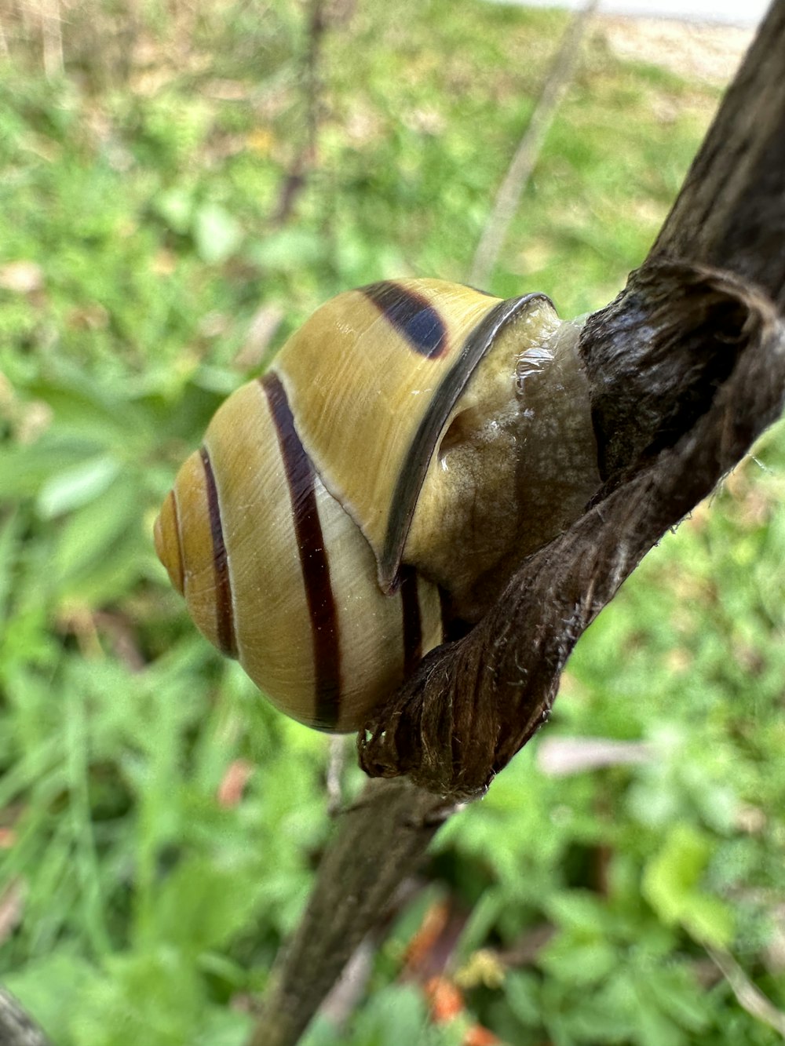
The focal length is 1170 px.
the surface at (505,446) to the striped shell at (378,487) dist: 0.7 centimetres.
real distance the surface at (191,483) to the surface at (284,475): 0.5 centimetres.
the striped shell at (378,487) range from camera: 4.8 centimetres.
